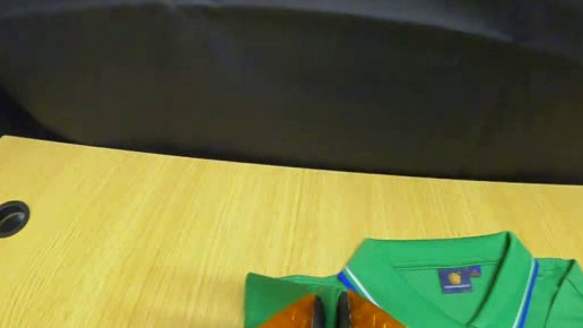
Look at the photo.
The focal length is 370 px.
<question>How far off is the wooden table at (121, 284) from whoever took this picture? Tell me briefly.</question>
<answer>Approximately 23.0 centimeters.</answer>
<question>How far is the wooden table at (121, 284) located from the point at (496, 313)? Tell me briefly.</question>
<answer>It comes to 26.4 centimeters.</answer>
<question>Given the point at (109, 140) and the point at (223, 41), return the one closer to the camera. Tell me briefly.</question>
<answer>Pretty sure it's the point at (223, 41).</answer>
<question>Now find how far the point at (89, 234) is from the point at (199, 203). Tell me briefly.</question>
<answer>10.4 centimeters</answer>
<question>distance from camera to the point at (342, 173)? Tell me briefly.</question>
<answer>35.5 centimeters from the camera.</answer>
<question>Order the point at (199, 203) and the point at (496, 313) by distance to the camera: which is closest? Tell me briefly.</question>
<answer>The point at (496, 313) sits closer.</answer>
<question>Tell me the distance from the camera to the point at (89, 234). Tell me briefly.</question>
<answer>Its depth is about 26.7 centimeters.</answer>
